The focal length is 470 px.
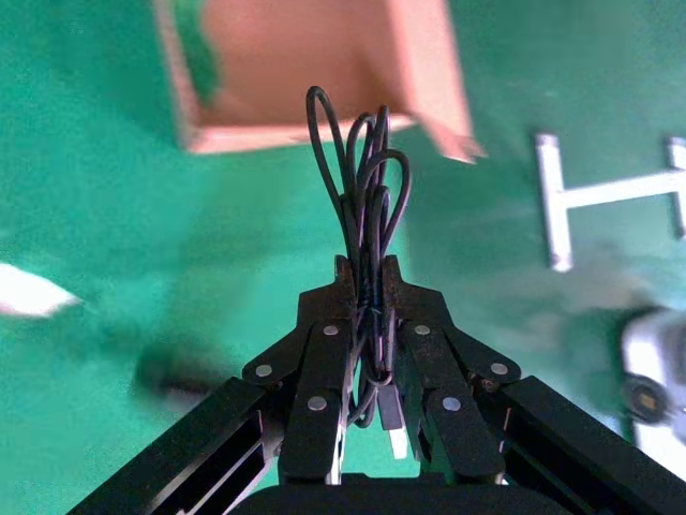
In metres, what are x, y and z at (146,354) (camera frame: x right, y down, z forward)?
(-0.137, 0.068, 0.321)

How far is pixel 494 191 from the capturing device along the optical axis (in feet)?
1.61

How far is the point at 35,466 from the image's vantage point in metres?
0.29

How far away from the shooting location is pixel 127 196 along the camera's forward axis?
32.1 centimetres

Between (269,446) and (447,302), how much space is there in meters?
0.37

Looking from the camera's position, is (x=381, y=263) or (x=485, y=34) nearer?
(x=381, y=263)

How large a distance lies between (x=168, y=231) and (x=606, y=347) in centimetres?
52.4

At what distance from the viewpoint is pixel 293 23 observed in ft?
1.28

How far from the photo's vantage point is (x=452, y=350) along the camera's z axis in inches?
4.33

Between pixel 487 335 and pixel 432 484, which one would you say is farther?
pixel 487 335

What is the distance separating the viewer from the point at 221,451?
8.4 cm

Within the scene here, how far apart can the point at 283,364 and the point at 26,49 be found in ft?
1.03

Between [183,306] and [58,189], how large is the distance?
112mm

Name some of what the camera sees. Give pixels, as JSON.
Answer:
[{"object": "thin black bundled wire", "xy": [367, 171]}]

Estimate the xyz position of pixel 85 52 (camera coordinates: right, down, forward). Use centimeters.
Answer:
(-17.5, -13.9, 31.3)

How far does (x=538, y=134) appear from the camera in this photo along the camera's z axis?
1.732 ft

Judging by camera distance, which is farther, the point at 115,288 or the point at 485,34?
the point at 485,34

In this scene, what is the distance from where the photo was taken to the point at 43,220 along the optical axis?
0.30 meters
